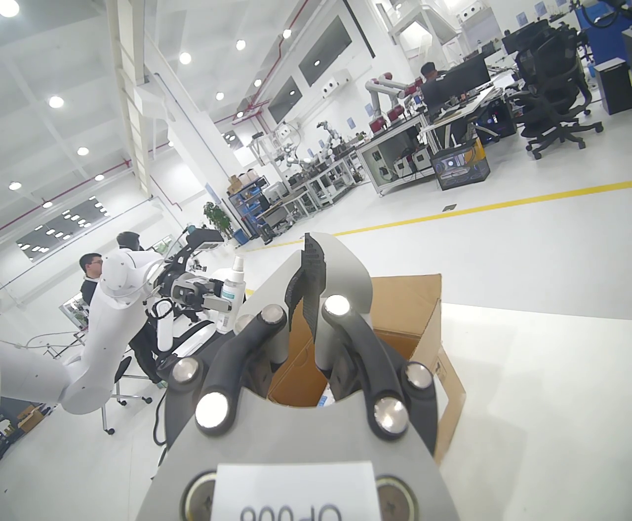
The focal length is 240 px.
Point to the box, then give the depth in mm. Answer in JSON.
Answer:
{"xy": [410, 305], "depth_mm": 469}

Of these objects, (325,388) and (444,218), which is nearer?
(325,388)

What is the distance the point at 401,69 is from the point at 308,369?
5913 millimetres

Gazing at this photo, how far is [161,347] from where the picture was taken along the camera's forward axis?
2.099m

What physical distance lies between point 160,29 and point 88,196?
15.483ft

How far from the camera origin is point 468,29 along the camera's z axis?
154.30 inches

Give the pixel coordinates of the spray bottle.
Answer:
[233,287]

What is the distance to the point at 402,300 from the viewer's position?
1.594 ft

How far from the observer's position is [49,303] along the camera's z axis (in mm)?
5225

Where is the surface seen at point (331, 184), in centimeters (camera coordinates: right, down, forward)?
(51.7, -147.6, 516.5)

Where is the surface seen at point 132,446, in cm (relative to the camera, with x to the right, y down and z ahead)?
(-145.3, 162.8, 183.8)

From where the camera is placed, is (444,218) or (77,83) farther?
(77,83)

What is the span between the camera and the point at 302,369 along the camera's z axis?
582 mm

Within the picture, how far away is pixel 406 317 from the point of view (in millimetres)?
466

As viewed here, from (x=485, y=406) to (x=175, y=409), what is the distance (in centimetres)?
55.9

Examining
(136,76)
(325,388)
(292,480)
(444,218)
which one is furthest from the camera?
(136,76)

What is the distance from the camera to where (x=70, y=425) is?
105.32 inches

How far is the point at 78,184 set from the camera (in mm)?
5971

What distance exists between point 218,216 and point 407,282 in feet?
20.382
